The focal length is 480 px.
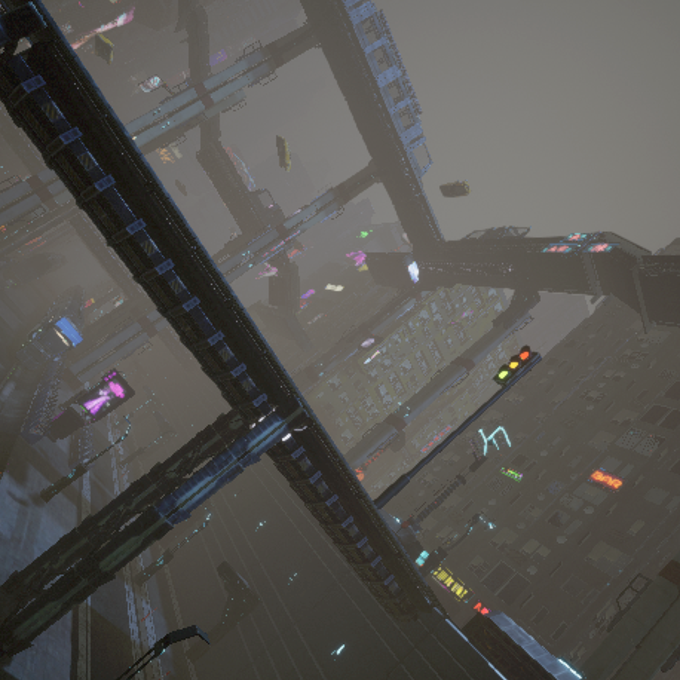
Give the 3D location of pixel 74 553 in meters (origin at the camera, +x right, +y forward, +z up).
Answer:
(-9.73, 16.61, -7.83)

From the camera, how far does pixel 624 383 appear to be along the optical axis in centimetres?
4168

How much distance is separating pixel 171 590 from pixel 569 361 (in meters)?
40.6

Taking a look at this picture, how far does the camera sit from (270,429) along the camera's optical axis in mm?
16684

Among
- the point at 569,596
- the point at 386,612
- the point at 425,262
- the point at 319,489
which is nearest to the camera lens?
the point at 319,489

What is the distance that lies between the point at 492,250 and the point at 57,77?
4410 centimetres

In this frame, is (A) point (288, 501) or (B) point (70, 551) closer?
(B) point (70, 551)

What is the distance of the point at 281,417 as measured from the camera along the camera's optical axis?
1683 centimetres

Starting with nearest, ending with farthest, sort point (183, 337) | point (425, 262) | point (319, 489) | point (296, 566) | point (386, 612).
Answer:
1. point (183, 337)
2. point (319, 489)
3. point (386, 612)
4. point (296, 566)
5. point (425, 262)

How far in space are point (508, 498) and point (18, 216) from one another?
160 feet

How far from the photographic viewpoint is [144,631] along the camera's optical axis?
23045mm

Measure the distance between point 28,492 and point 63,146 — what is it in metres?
18.2

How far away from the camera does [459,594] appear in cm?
3376

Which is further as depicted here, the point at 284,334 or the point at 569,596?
the point at 284,334

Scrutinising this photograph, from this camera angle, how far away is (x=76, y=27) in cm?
7998

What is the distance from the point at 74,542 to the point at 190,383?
5031 cm

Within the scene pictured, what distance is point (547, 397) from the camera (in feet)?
152

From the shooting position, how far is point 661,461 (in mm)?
35172

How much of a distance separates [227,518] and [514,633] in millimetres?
22211

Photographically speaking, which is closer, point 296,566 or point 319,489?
point 319,489

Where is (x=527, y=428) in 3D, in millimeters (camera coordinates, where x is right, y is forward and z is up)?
(17478, 44614, -8377)

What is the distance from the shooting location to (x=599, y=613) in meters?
29.4

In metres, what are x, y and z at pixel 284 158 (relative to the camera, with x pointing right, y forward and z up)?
(-7.14, 61.30, 22.73)
